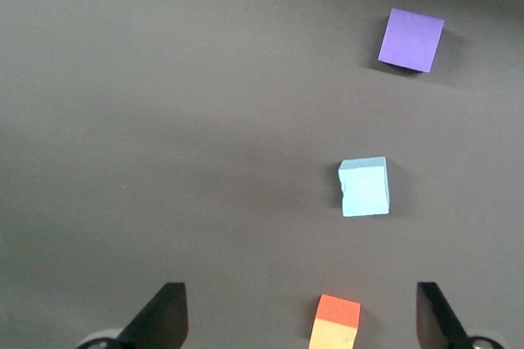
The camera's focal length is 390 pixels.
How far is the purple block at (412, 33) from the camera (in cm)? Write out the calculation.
Real size ≈ 6.1 cm
Opposite edges: (403, 67), (418, 14)
Size in pixels = √((418 − 403)² + (67 − 14)²) = 55 px
Depth = focal length × real size ÷ size in pixels = 390 × 6.1 ÷ 55 = 43.3 cm
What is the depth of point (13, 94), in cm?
61.0
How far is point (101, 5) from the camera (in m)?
0.557
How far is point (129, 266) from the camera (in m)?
0.643
